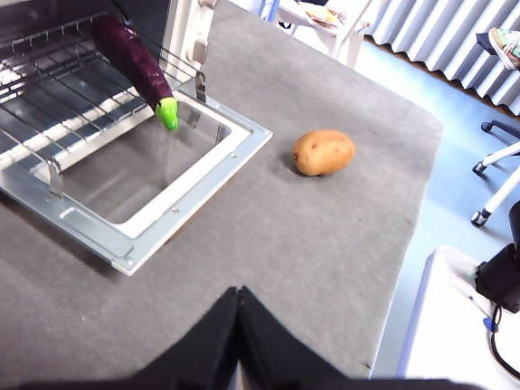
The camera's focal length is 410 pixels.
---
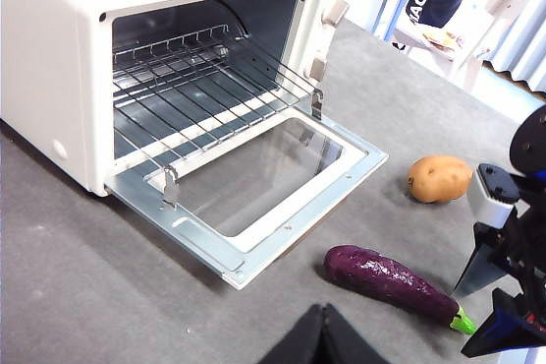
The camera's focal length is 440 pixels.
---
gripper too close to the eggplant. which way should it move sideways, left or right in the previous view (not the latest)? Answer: Right
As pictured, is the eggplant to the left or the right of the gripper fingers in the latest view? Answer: Right
